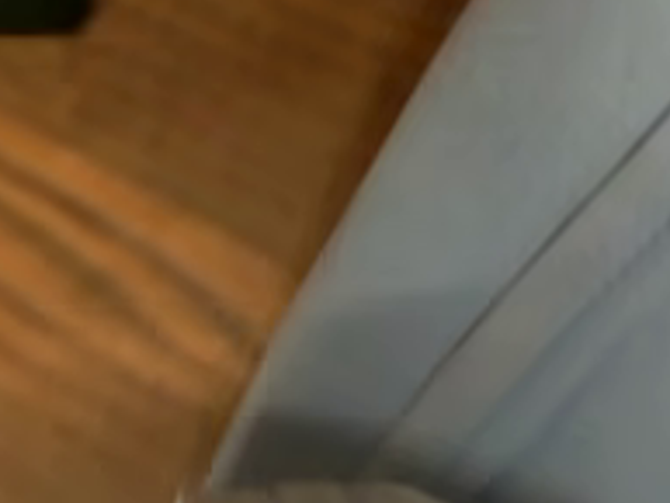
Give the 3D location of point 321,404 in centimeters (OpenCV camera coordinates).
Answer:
(-0.1, 2.1, 15.3)

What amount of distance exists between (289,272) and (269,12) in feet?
0.113

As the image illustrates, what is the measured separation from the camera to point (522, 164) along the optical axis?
0.488 feet

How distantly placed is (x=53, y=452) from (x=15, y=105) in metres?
0.047

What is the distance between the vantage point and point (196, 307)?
0.155m

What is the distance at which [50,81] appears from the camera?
156 millimetres

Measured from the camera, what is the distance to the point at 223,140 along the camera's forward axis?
15.4 centimetres

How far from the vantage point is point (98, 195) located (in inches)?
6.15

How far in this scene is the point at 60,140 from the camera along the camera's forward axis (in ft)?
0.514

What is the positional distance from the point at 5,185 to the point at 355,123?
0.156 feet

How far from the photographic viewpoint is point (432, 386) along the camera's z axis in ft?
0.498

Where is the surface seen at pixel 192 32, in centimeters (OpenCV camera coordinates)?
(-1.8, -2.9, 15.4)

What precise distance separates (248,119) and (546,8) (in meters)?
0.042

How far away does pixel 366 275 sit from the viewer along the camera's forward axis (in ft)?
0.496

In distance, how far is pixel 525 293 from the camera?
0.491 ft

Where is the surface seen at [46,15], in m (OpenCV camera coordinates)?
(-0.035, -0.029, 0.148)
